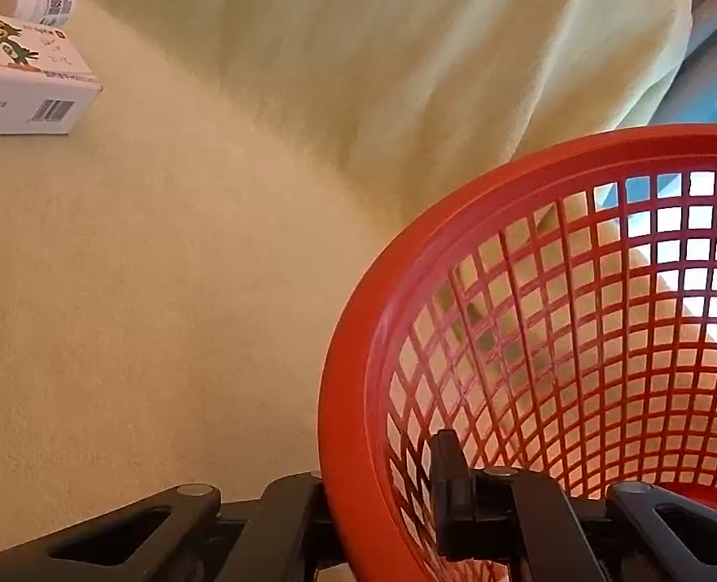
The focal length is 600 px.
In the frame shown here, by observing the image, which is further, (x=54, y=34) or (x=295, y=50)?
(x=295, y=50)

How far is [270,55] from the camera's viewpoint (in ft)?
1.610

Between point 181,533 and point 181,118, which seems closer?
point 181,533

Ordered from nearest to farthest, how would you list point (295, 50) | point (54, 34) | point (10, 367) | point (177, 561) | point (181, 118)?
1. point (177, 561)
2. point (10, 367)
3. point (54, 34)
4. point (181, 118)
5. point (295, 50)

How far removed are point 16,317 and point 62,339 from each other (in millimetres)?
16

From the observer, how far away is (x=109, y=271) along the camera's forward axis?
20.7cm

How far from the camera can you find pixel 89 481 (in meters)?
0.141

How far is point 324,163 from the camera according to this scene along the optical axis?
0.571 metres

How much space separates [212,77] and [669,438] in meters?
0.435

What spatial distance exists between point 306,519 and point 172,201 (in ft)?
0.782

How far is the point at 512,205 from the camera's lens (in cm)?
16.9

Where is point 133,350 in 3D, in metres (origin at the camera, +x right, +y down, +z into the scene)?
(-0.073, 0.019, 0.192)

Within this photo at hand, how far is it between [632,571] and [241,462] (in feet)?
0.504

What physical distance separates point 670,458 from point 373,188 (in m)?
0.430

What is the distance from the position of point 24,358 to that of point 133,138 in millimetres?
181

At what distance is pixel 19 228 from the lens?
17.8 centimetres

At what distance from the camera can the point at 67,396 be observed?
15.4cm

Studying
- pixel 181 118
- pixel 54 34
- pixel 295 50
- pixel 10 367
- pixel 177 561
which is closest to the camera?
pixel 177 561

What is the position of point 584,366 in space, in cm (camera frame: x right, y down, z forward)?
(8.2, 2.7, 21.2)

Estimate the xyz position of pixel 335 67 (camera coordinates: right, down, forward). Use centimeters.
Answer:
(-2.2, -19.5, 51.3)

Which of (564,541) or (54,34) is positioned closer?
(564,541)

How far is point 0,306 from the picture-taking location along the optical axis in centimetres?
15.2

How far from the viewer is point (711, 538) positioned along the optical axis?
2.68 inches
